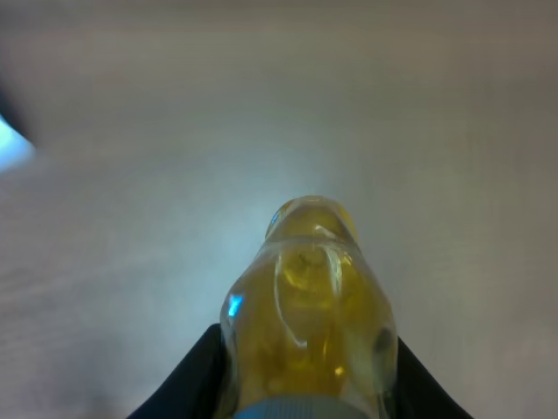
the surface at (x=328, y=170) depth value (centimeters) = 38
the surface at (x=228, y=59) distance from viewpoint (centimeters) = 39
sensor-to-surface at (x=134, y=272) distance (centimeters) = 36
